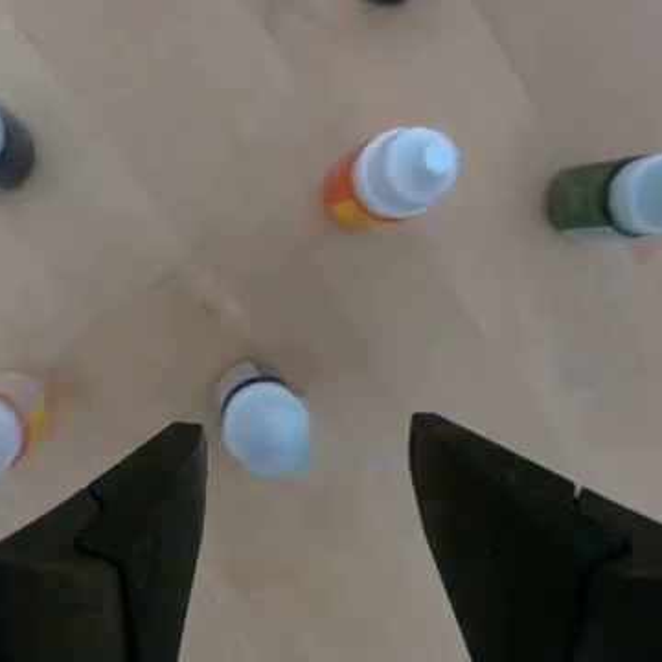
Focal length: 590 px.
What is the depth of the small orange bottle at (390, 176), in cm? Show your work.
Real size ≈ 1.7 cm
Opposite edges: (369, 143), (416, 216)
Apparent size = √((416 - 369)² + (216 - 143)²) = 87 px
Depth = focal length × real size / apparent size = 590 × 1.7 / 87 = 11.5 cm
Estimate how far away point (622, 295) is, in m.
0.157
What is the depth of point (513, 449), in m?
0.157
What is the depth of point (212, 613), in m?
0.152
